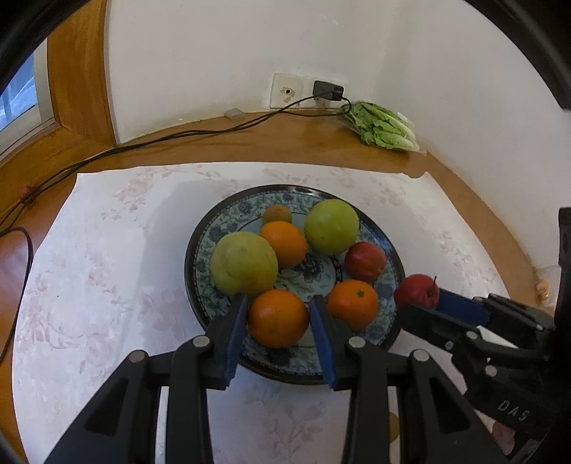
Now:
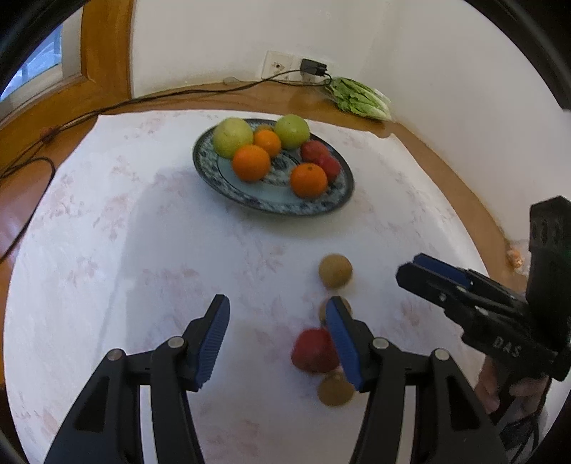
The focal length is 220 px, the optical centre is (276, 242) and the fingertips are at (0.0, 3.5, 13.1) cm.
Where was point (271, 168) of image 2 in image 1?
[298, 275]
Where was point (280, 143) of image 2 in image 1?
[311, 244]
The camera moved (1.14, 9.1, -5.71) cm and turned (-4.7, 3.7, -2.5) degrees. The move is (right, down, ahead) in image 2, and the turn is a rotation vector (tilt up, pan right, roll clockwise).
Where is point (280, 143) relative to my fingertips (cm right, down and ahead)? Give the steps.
In image 1: (311, 244)
Lens distortion: too large to triangulate
Estimated depth ≈ 22.0 cm
Right of the camera ≈ 0.4 cm
Down from the camera ≈ -10.7 cm
Offset = (right, down, depth) - fingertips = (0.4, -10.7, 22.0) - (0.0, 3.5, 13.1) = (0.4, -14.2, 8.9) cm
Would closing now pinch that exact spot? no
